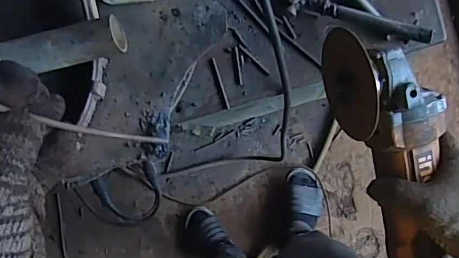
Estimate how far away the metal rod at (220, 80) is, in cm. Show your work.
Opposite edges: (211, 58), (227, 109)
Physical size ≈ 9.2 cm
Size in the image = √((227 − 211)² + (109 − 58)²) = 53 px
Focal length ≈ 430 px
Depth = focal length × physical size / size in the image = 430 × 9.2 / 53 = 74.6 cm
